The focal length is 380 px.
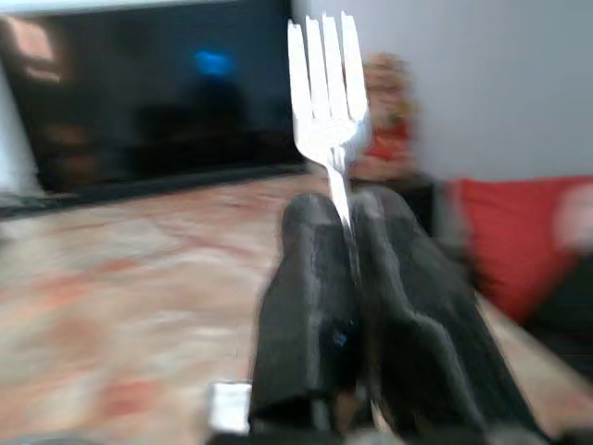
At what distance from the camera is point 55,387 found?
354mm

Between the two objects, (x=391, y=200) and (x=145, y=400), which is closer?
(x=391, y=200)

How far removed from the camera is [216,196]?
101.6 centimetres

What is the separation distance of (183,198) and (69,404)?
79.6 centimetres

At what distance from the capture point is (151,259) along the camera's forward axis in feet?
2.039

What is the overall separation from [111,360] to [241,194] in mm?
667

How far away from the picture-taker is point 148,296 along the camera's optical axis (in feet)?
1.650

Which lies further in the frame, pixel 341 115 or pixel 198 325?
pixel 198 325

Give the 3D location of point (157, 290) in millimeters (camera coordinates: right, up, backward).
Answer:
(-193, -96, -515)

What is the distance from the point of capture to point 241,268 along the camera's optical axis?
0.563m

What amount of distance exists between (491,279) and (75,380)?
2.612ft

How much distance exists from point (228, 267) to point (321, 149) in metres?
0.473

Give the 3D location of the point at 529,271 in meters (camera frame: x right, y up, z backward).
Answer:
(0.502, -0.109, -0.806)

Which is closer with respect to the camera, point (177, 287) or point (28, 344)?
point (28, 344)

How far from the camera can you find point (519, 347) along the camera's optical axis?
39.5 centimetres

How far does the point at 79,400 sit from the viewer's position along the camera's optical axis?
33.6 centimetres

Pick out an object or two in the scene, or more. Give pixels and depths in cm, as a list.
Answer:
- fork (326,75): 12.4 cm

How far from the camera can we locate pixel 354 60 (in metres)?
0.126
